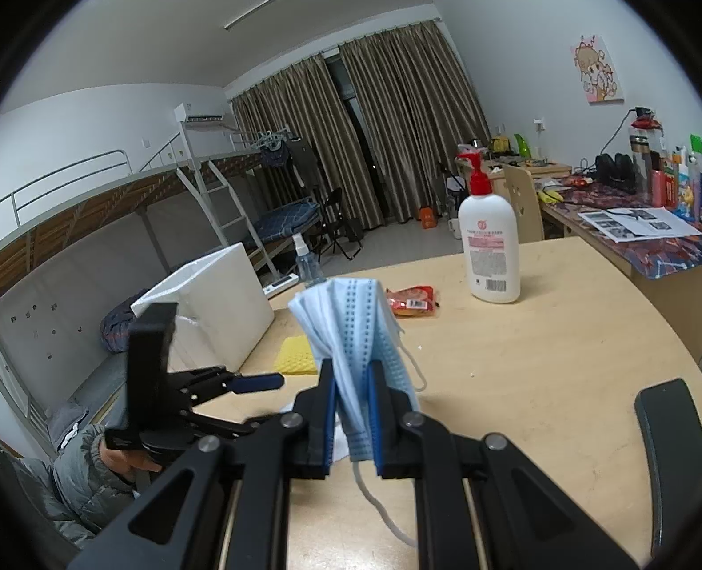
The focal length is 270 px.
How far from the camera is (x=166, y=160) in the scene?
2338 mm

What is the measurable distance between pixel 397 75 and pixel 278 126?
1.819m

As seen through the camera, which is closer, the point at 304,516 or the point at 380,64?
the point at 304,516

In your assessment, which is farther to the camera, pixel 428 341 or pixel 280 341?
pixel 280 341

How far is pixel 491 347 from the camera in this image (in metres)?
0.268

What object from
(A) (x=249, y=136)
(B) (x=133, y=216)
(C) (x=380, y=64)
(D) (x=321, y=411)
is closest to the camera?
(D) (x=321, y=411)

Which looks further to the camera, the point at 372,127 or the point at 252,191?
the point at 252,191

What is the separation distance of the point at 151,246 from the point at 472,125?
3915 millimetres

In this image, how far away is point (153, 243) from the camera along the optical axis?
2177mm

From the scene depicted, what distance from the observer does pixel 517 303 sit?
1.037 ft

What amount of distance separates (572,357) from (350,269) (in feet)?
8.275

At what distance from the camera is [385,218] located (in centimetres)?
392.4

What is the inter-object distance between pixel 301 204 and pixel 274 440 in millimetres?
3761

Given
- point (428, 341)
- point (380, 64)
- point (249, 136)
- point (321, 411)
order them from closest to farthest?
point (321, 411) → point (428, 341) → point (380, 64) → point (249, 136)

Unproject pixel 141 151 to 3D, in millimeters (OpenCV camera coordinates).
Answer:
(-2251, -1483, 2022)

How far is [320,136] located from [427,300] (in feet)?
12.009

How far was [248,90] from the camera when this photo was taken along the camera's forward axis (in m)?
3.185

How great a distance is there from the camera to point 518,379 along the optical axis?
216mm

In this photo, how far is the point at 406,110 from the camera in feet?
9.563

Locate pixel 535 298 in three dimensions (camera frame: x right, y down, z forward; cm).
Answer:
(25.1, 1.6, 30.8)

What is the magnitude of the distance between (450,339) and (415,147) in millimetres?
3457

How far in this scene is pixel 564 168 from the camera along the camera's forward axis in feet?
3.692

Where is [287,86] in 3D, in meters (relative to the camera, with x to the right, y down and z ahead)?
(-0.901, -2.853, 3.052)
